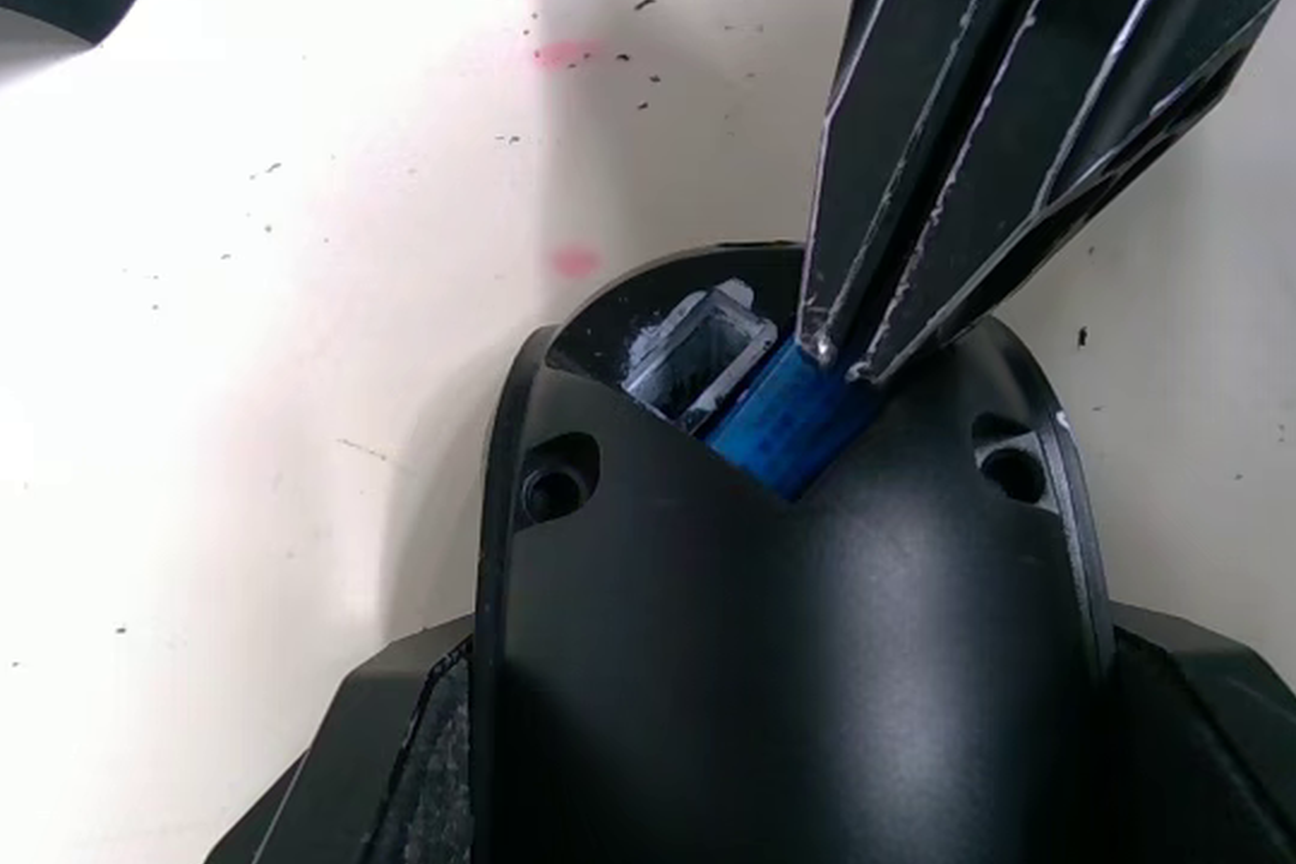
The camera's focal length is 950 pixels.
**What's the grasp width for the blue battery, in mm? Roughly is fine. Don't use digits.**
twelve millimetres

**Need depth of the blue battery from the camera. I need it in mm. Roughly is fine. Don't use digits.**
eighty-three millimetres

